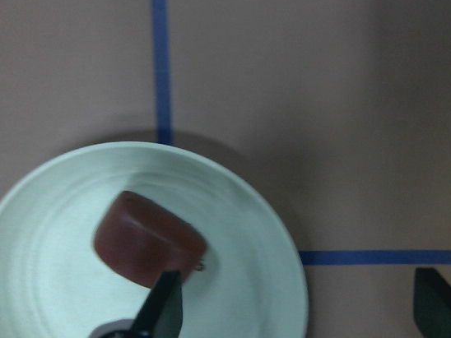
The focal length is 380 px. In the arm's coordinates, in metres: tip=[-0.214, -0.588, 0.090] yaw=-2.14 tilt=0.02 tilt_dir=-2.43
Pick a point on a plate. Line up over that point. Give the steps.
Plate: at (59, 292)
Going straight down, the gripper lands at: (284, 228)
Offset right in the picture ≈ -0.146 m
Offset up in the picture ≈ -0.050 m
Picture right, in the arm's axes = (cos(yaw), sin(yaw)) = (cos(-2.14), sin(-2.14)) = (-0.539, -0.842)
Picture up, in the arm's axes = (-sin(yaw), cos(yaw)) = (0.842, -0.539)
Move = offset right × picture right + offset up × picture up = -0.146 × (-0.539, -0.842) + (-0.050) × (0.842, -0.539) = (0.037, 0.150) m
Target = tip + move = (-0.214, -0.588) + (0.037, 0.150) = (-0.177, -0.438) m
Length of the move = √(0.037² + 0.150²) = 0.154 m
Lined up already (within 0.02 m)? 0.154 ≥ 0.02, so no
